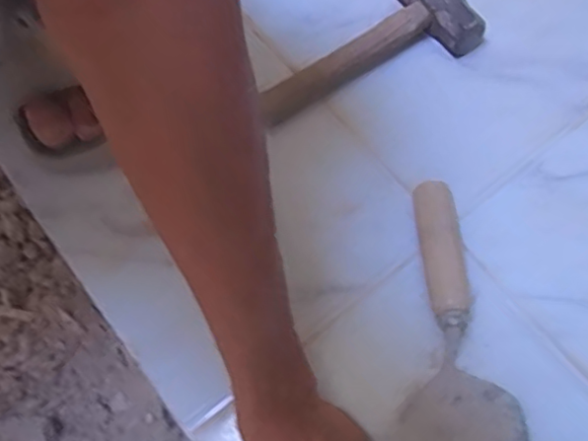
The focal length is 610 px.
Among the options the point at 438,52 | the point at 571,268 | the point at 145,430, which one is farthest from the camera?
the point at 438,52

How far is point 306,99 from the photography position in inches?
21.97

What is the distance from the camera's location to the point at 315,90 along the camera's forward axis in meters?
0.556

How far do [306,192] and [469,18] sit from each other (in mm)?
216

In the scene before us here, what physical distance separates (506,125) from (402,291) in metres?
0.187

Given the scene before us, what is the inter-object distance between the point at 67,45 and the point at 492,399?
1.114ft

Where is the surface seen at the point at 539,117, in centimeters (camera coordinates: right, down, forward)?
(22.3, -9.4, 52.1)

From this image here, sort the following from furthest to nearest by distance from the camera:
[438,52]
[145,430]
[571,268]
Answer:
[438,52]
[145,430]
[571,268]

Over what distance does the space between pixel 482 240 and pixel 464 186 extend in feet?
0.177

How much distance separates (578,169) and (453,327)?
0.200m

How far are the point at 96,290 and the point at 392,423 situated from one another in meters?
0.258

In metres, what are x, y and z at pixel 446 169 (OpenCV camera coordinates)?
(0.135, -0.046, 0.519)

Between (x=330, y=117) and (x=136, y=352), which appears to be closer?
(x=136, y=352)

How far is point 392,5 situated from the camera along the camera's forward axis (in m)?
0.599

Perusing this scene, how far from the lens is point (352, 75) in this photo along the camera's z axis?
555mm

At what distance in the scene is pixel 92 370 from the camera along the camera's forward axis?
21.55 inches

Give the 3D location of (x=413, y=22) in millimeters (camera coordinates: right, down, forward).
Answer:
(112, -183, 553)

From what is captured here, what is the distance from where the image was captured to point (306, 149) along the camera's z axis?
53.6cm

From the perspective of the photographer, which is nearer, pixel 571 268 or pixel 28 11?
pixel 571 268

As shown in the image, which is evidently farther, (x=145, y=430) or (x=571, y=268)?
(x=145, y=430)

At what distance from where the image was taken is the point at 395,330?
18.11 inches

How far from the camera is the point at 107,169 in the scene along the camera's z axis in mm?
554

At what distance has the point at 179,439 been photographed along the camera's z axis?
1.618 ft
